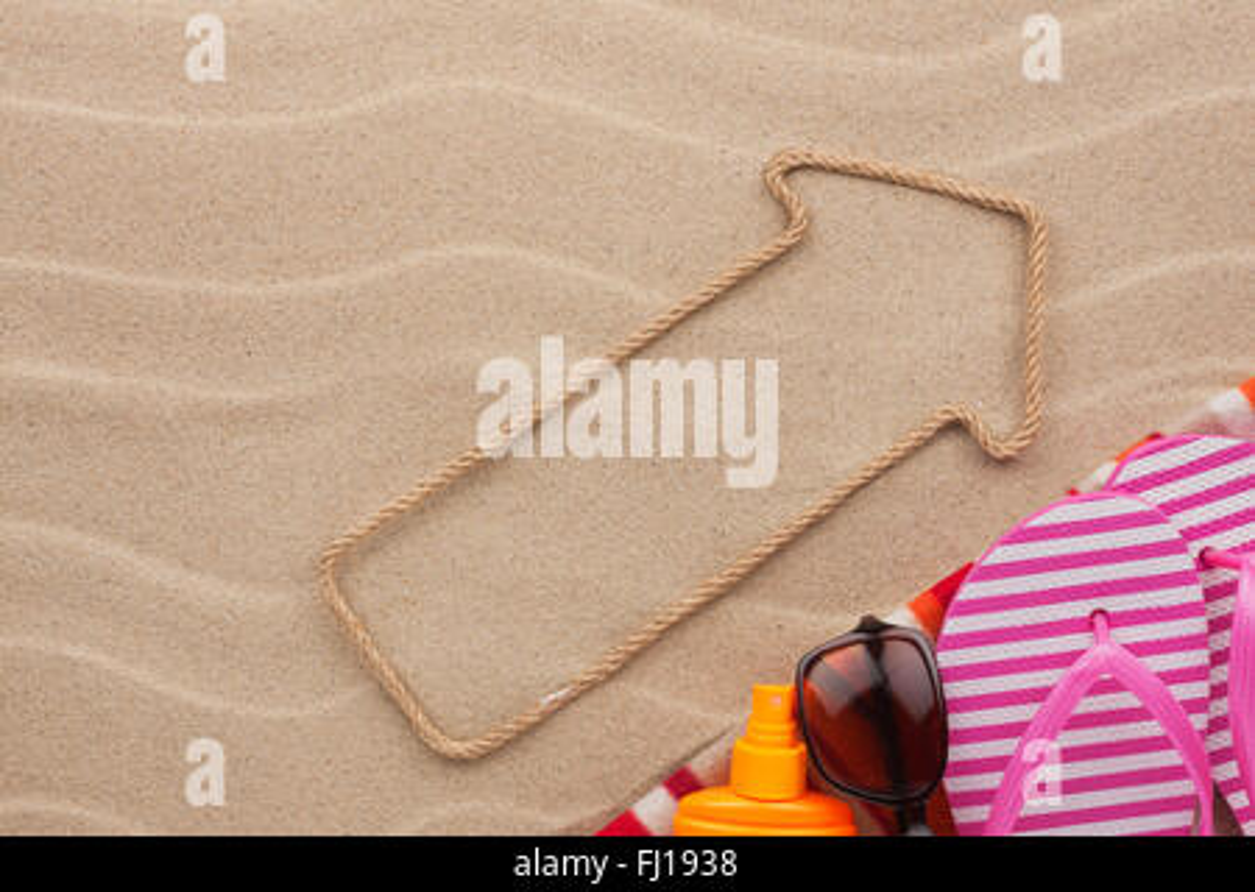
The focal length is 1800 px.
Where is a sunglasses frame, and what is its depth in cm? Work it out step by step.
Location: (863, 639)
Edges: (860, 620), (891, 806)
Span in the image = sqrt((891 - 860)^2 + (806 - 620)^2) = 189 px
Actual span ≈ 6.7 cm
Distance from the camera = focal length * actual span / span in the image = 1800 * 6.7 / 189 = 63.8 cm
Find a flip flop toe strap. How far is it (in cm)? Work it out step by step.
Location: (1069, 703)
Edges: (1002, 779), (1175, 701)
Span in the image = sqrt((1175 - 1002)^2 + (779 - 701)^2) = 190 px
Actual span ≈ 6.8 cm
Distance from the camera = focal length * actual span / span in the image = 1800 * 6.8 / 190 = 64.4 cm
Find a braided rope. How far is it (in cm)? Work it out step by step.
Location: (776, 536)
Edges: (380, 681), (1038, 213)
Span in the image = sqrt((1038 - 380)^2 + (681 - 213)^2) = 807 px
Actual span ≈ 30.2 cm
Distance from the camera = focal length * actual span / span in the image = 1800 * 30.2 / 807 = 67.4 cm
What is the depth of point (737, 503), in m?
0.679
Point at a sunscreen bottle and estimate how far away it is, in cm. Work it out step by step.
Location: (765, 784)
Edges: (732, 834), (793, 698)
Span in the image = sqrt((793 - 732)^2 + (834 - 698)^2) = 149 px
Actual span ≈ 5.2 cm
Distance from the camera = focal length * actual span / span in the image = 1800 * 5.2 / 149 = 62.8 cm
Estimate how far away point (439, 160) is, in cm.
68.4
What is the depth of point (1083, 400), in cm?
67.7
